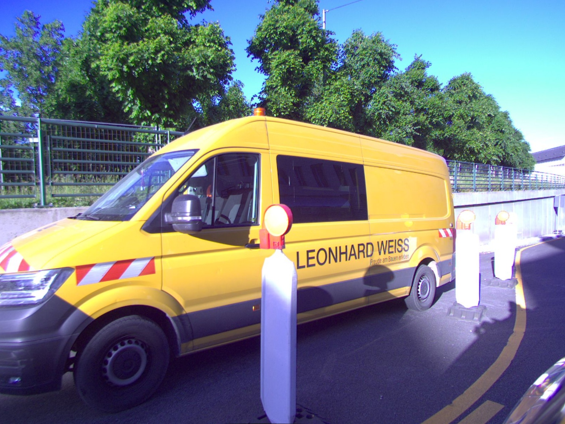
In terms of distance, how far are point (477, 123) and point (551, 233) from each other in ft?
46.5

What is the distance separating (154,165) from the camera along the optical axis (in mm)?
3286

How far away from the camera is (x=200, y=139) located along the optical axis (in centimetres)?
334

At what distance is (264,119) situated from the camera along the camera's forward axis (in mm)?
3683

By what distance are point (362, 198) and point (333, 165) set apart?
60 centimetres

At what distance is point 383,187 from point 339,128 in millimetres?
1030

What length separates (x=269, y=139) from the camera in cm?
369

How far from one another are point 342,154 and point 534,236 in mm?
21989

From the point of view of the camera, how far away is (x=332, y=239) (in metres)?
4.12

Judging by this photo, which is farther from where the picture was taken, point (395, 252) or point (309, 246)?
point (395, 252)

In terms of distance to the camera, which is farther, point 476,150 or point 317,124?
point 476,150

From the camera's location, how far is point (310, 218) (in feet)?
12.8

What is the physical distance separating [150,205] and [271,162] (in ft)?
4.42

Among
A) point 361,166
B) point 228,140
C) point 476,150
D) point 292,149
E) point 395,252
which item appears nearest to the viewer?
point 228,140

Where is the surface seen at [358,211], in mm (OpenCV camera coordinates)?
(956, -4, 4482)

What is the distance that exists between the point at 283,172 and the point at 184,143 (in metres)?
1.04

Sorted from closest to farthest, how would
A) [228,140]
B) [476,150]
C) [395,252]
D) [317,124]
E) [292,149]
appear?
1. [228,140]
2. [292,149]
3. [317,124]
4. [395,252]
5. [476,150]

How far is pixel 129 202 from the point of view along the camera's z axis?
115 inches

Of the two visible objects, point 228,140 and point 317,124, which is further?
point 317,124

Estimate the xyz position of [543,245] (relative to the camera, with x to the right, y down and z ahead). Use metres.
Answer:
(12.19, 1.50, 17.09)

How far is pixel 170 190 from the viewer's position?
2.92 meters

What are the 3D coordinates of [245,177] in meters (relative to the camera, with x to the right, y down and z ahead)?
(-0.39, -0.35, 3.69)

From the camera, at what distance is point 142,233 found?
107 inches
